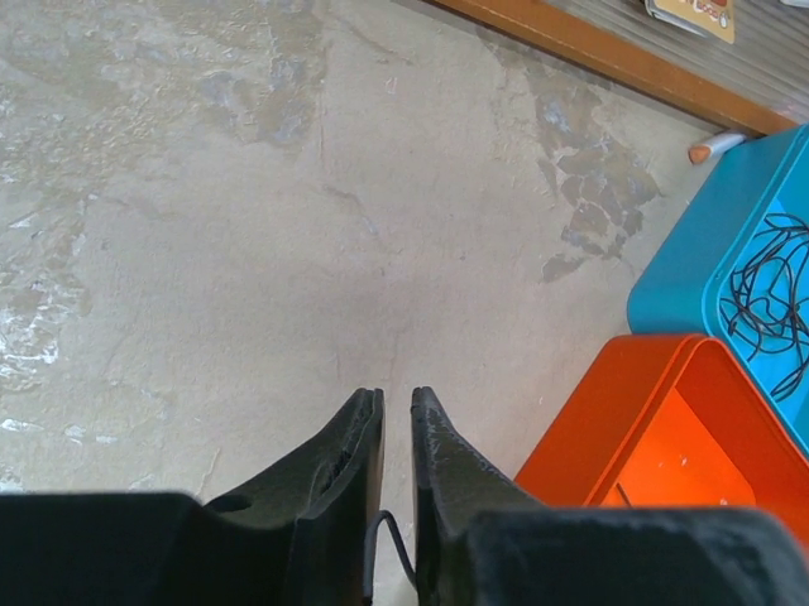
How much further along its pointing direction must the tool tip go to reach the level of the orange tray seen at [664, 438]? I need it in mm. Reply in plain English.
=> To be level with the orange tray seen at [664, 438], the gripper must still advance 88 mm.
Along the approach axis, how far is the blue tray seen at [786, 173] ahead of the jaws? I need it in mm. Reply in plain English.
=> Along where the gripper points, the separation between its tips and the blue tray seen at [786, 173] is 193 mm.
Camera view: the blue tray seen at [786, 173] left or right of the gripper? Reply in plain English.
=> From the hand's current position, the blue tray seen at [786, 173] is to the right.
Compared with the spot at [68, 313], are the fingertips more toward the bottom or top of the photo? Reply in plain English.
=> The fingertips are closer to the bottom edge than the spot at [68, 313].
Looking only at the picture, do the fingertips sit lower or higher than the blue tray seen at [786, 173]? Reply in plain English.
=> In the picture, the fingertips appear lower than the blue tray seen at [786, 173].
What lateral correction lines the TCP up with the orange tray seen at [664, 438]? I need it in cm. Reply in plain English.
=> The side-to-side move that centers the gripper on the orange tray seen at [664, 438] is 15.9 cm to the right.
